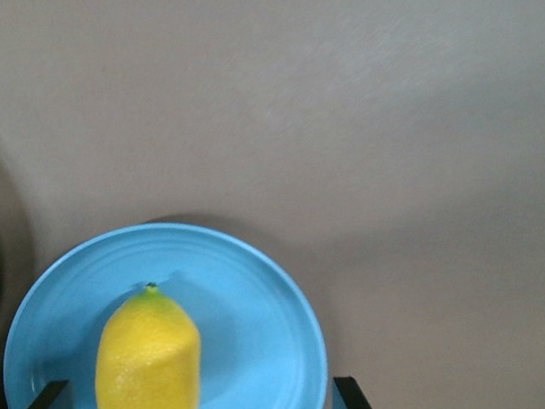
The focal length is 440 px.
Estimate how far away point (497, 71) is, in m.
0.269
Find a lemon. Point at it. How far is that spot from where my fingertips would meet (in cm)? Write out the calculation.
Where the fingertips would meet: at (204, 384), depth ≈ 16.4 cm
Lemon: at (148, 356), depth ≈ 22.8 cm
Forward = object depth − fingertip depth = 22.8 − 16.4 = 6.4 cm
Right of the fingertips ≈ -3.4 cm
Down from the fingertips ≈ 0.9 cm
Straight-line distance = √(forward² + right² + down²) = √(6.4² + (-3.4)² + 0.9²) = 7.3 cm
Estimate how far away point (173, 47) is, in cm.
26.0
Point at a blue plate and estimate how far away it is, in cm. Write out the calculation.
Pixel: (265, 353)
Opposite edges: (5, 359), (326, 359)
Apparent span = 326 − 5 = 321 px
Actual span ≈ 19.2 cm
Depth = focal length × actual span / apparent span = 440 × 19.2 / 321 = 26.3 cm
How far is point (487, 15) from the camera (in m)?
0.263
